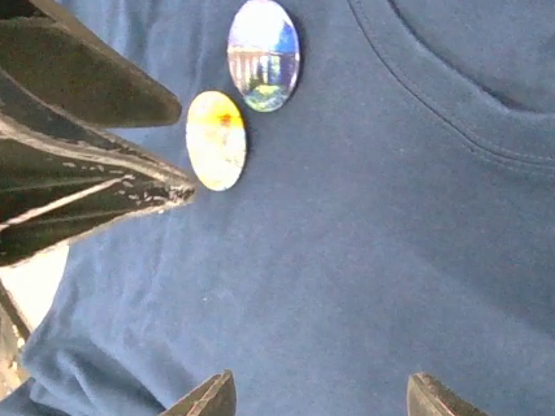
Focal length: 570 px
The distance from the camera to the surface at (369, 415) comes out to 8.4 inches.
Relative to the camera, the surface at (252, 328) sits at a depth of 10.2 inches.
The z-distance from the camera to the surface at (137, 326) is 13.2 inches.
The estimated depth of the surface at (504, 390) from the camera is 6.7 inches.
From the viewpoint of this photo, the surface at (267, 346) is 10.0 inches away.
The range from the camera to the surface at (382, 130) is 7.8 inches.
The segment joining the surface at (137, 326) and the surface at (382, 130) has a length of 8.1 inches.
